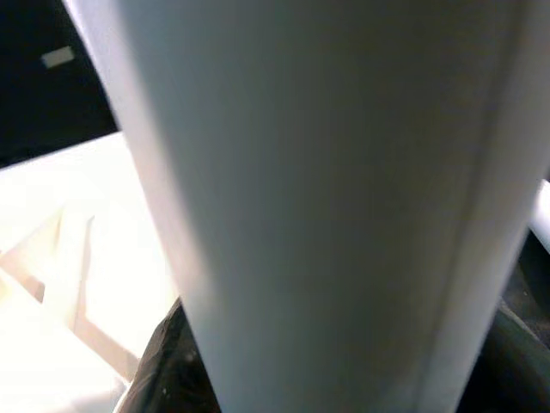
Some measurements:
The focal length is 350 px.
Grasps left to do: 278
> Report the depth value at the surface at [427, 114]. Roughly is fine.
4 cm
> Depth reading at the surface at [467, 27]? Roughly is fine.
4 cm
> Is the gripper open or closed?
Can't tell from this photo
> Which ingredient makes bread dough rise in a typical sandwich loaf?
Yeast
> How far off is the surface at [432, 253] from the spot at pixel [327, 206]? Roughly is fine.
2 cm
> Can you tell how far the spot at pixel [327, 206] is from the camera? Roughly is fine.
5 cm
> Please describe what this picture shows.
A smooth, pale grey shape that narrows towards the bottom fills the middle of the view, with a very bright white area on the left and dark areas around it.
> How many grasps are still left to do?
There are 278 grasps left to do.
